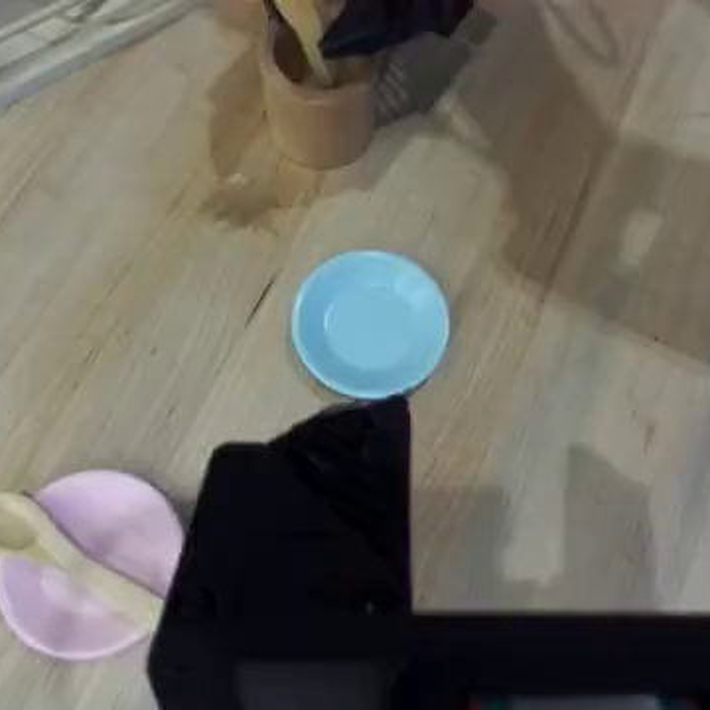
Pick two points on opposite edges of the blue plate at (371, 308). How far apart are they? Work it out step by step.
Real span ~ 7.8 cm
Edge pixels: (292, 325), (448, 325)
Span in pixels = 448 - 292 = 156 px
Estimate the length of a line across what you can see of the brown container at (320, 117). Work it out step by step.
Real span ~ 5.2 cm
Edge pixels: (265, 94), (371, 98)
Span in pixels = sqrt((371 - 265)**2 + (98 - 94)**2) = 106 px
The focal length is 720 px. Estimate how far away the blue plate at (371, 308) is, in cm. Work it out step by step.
Depth = focal length * real span / span in pixels = 720 * 7.8 / 156 = 36.0 cm
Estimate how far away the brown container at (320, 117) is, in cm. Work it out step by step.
Depth = focal length * real span / span in pixels = 720 * 5.2 / 106 = 35.3 cm
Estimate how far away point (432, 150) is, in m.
0.408
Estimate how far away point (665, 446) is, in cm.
37.0
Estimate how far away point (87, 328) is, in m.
0.355
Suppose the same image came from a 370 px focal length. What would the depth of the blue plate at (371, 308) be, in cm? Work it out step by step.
Depth = focal length * real span / span in pixels = 370 * 7.8 / 156 = 18.5 cm
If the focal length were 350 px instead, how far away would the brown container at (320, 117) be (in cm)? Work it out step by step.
Depth = focal length * real span / span in pixels = 350 * 5.2 / 106 = 17.2 cm
